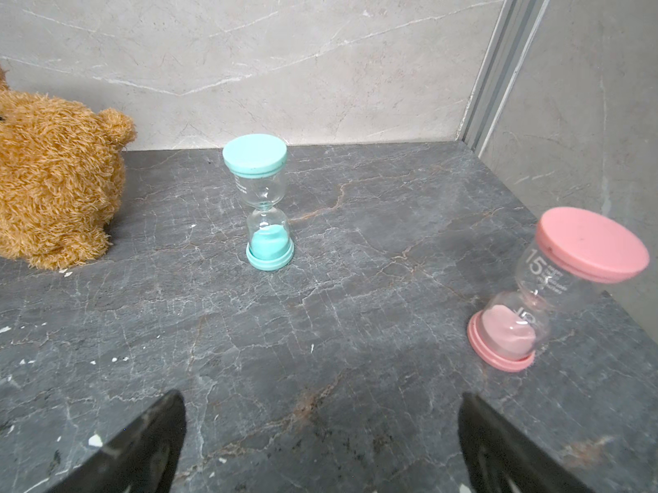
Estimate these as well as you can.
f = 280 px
Prompt: How much greater is the camera distance to pixel (402, 44) than to pixel (140, 346)?
1) 1790mm
2) 834mm
3) 388mm
4) 181mm
Response: 4

Prompt: How much greater is the camera distance to pixel (626, 86) than to pixel (331, 402)?
1) 57mm
2) 181mm
3) 102mm
4) 322mm
Response: 3

Prompt: How much greater is the camera distance to pixel (57, 24) than to pixel (88, 438)?
1) 33mm
2) 155mm
3) 335mm
4) 72mm
Response: 2

Prompt: Need depth of pixel (105, 184) from the camera.
1) 363mm
2) 551mm
3) 836mm
4) 239mm
Response: 4

Prompt: Not the pixel distance, the real one: how far is pixel (88, 438) from pixel (57, 24)?
1) 413mm
2) 226mm
Response: 1

Prompt: In the actual world, pixel (331, 402) is how far from pixel (140, 346)?
1) 140mm
2) 65mm
Response: 1

